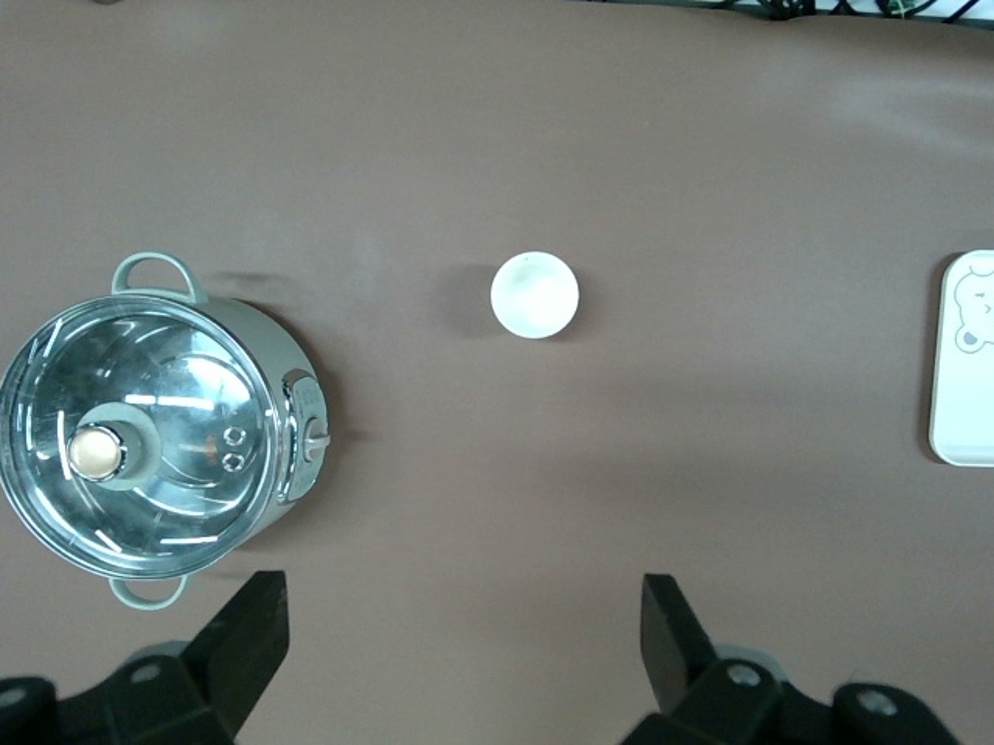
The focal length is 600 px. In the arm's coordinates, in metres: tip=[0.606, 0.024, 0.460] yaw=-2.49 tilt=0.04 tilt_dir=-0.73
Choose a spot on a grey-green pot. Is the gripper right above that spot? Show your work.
Grey-green pot: at (156, 450)
Where the gripper would land: (496, 418)
Error right in the picture ~ -0.267 m
Error up in the picture ~ -0.004 m
Picture right, in the arm's axes = (cos(yaw), sin(yaw)) = (cos(-2.49), sin(-2.49)) = (-0.795, -0.606)
Picture up, in the arm's axes = (-sin(yaw), cos(yaw)) = (0.606, -0.795)
Move = error right * picture right + error up * picture up = -0.267 * (-0.795, -0.606) + (-0.004) * (0.606, -0.795) = (0.210, 0.165) m
Target = tip + move = (0.606, 0.024) + (0.210, 0.165) = (0.816, 0.189) m
Distance to move = sqrt(0.210**2 + 0.165**2) = 0.267 m
Lined up (within 0.02 m)? 0.267 >= 0.02, so no
